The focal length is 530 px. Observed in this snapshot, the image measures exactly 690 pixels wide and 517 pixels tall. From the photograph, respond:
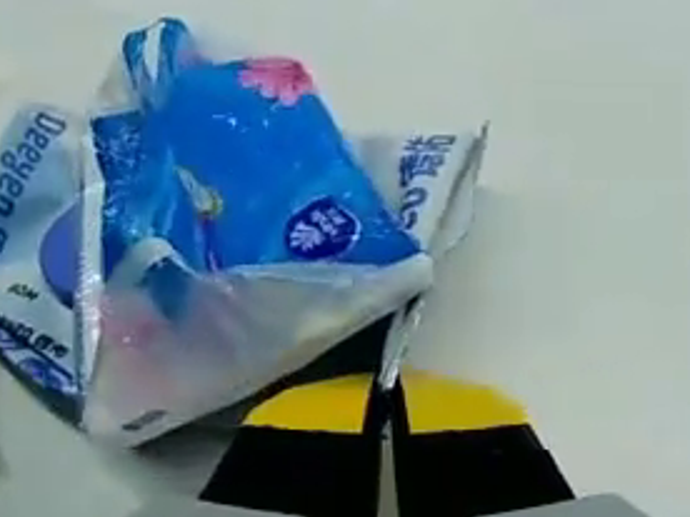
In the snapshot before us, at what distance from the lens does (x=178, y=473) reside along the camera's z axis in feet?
0.484

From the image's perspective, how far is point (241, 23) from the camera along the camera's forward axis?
1.031 ft

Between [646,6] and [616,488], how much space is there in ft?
0.888

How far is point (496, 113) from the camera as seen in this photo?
218mm

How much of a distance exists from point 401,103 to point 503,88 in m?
0.049

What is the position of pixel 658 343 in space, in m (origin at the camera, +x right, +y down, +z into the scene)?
(0.094, 0.031, 0.142)

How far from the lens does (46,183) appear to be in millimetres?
209

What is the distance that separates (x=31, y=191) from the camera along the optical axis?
208 millimetres

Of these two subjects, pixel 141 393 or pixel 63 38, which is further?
pixel 63 38

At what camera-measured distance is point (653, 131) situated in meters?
0.193

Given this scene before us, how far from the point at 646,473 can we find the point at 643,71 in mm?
189

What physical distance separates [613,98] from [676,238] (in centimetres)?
8.2

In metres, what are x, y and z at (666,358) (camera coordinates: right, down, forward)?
(0.095, 0.035, 0.139)

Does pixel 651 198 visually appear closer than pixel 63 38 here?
Yes

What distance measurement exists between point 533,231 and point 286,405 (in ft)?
0.371

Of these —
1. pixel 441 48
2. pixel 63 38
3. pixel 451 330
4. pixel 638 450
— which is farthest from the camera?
pixel 63 38

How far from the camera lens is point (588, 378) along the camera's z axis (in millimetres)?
142

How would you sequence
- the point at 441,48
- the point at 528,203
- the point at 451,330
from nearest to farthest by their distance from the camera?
the point at 451,330
the point at 528,203
the point at 441,48

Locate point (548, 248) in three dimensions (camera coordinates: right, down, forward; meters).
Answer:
(0.069, -0.002, 0.172)

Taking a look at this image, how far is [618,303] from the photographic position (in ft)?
0.504

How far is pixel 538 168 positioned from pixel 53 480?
0.212 meters

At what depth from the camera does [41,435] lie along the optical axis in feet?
0.531

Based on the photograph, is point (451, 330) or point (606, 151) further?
point (606, 151)
